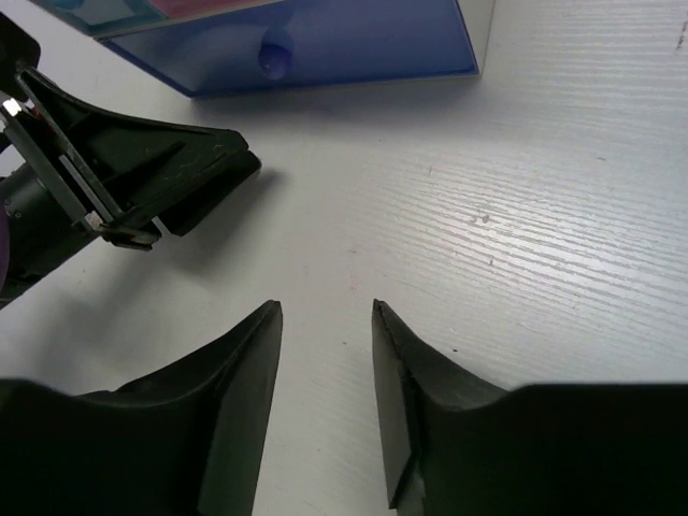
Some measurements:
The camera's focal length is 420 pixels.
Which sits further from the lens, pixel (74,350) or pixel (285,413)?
pixel (74,350)
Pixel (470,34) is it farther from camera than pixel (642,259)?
yes
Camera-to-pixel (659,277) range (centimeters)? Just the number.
17.6
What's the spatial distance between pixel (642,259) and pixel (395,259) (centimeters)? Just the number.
11.4
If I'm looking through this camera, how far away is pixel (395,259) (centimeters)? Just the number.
23.3
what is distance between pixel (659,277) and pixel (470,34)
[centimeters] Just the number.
14.4
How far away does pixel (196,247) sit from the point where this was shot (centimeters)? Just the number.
30.7
